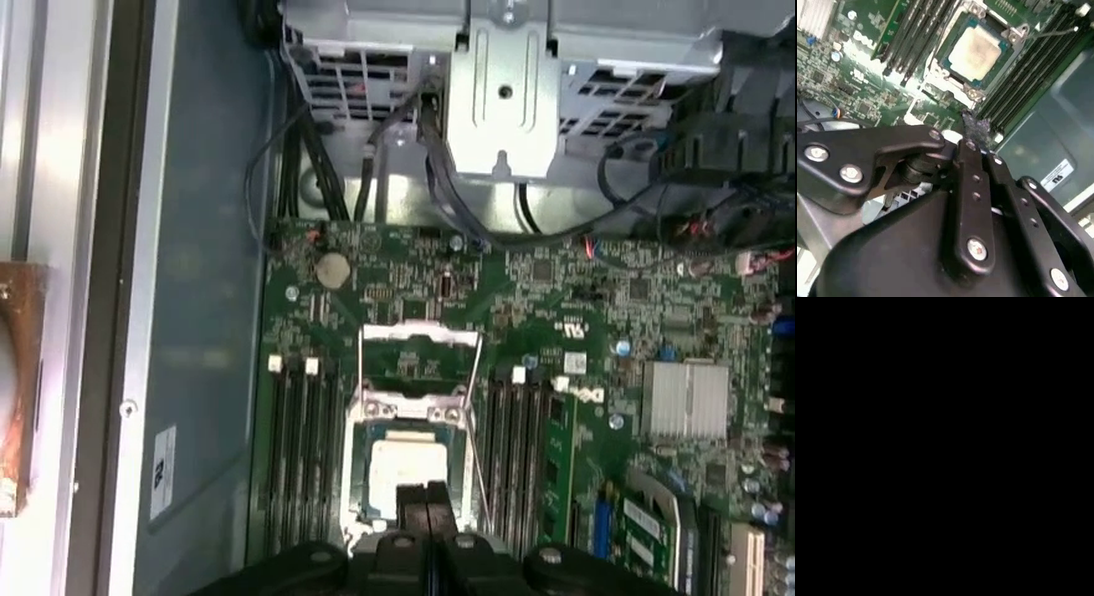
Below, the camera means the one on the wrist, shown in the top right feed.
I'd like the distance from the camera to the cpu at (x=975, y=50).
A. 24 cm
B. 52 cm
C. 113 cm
A
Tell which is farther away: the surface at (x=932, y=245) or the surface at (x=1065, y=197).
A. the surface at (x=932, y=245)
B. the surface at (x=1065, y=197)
B
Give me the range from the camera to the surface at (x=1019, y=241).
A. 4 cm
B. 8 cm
B
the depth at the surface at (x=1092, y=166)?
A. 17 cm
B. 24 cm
A
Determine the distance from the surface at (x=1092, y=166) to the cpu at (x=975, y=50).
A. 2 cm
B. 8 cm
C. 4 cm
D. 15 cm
D
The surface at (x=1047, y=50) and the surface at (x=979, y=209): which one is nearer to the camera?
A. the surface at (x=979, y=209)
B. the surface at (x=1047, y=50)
A
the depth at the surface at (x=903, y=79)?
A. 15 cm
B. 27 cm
B
